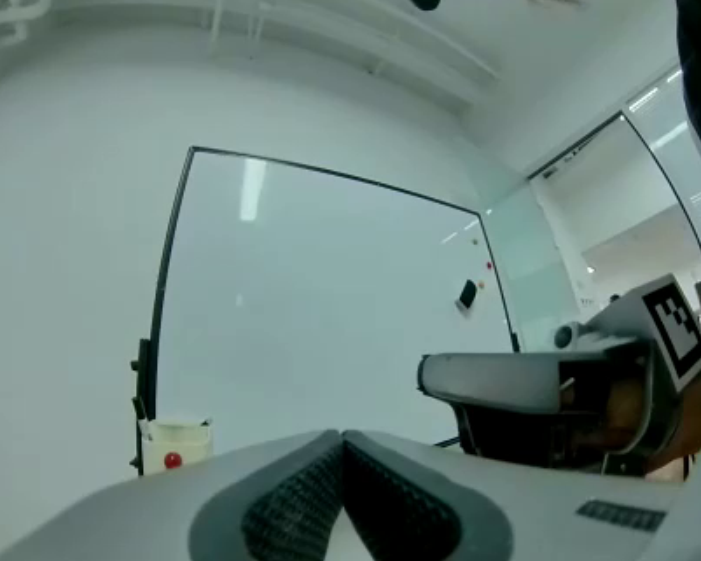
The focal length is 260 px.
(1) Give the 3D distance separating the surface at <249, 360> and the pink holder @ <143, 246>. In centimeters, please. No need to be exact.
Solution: I can't spot any pink holder.
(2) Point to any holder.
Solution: <175, 443>
